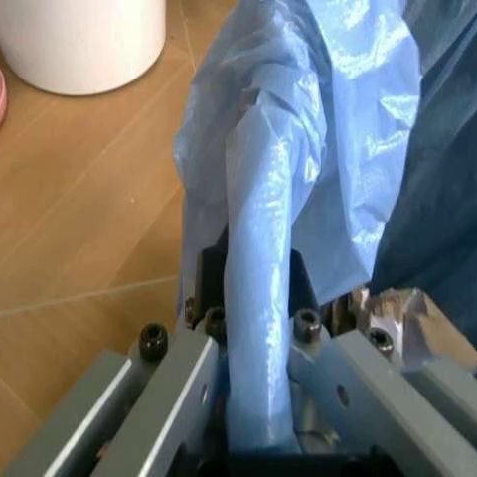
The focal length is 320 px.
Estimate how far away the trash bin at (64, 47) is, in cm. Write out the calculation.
True size ≈ 29.2 cm
Opposite edges: (1, 47), (161, 47)
Size in pixels = 161 − 1 = 160 px
Depth = focal length × true size ÷ size in pixels = 320 × 29.2 ÷ 160 = 58.4 cm
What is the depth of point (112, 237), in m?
0.493
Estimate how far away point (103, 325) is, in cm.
43.5
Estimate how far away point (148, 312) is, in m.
0.449
